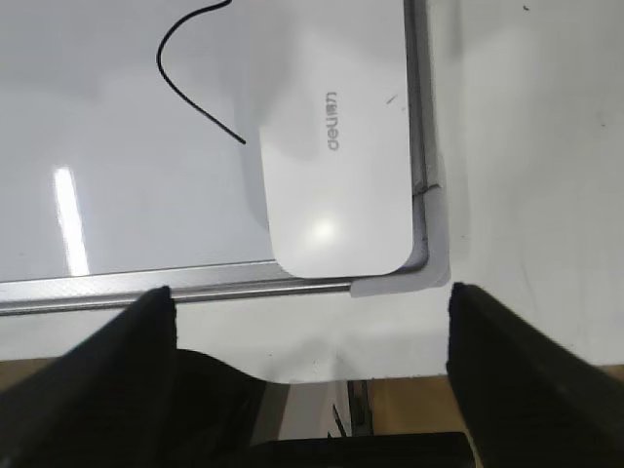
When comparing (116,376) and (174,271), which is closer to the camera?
(116,376)

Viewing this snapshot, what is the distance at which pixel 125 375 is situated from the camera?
8.3 cm

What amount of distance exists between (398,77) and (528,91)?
73 mm

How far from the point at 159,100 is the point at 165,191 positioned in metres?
0.044

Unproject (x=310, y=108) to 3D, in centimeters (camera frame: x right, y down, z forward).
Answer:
(-0.2, -4.3, 19.0)

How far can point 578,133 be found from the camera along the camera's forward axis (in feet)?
0.725

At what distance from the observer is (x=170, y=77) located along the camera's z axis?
0.227 metres

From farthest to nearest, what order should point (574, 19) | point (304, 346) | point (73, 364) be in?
1. point (304, 346)
2. point (574, 19)
3. point (73, 364)

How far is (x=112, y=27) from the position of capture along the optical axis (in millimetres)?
225

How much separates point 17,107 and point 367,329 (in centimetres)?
20.7

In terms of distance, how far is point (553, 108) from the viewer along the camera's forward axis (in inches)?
8.66

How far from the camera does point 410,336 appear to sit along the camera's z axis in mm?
247

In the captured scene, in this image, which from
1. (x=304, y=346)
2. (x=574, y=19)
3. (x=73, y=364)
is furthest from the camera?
(x=304, y=346)

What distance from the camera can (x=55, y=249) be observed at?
0.249 m

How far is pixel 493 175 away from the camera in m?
0.228

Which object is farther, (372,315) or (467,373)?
(372,315)

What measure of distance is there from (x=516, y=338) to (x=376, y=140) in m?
0.116

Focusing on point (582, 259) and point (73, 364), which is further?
point (582, 259)

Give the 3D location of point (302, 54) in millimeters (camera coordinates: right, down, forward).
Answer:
(-5, -63, 188)

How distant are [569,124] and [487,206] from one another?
0.167 ft

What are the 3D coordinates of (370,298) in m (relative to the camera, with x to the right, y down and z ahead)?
(0.029, 0.042, 0.244)

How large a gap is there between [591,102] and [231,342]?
8.28 inches

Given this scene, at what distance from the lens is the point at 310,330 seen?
25.1 cm
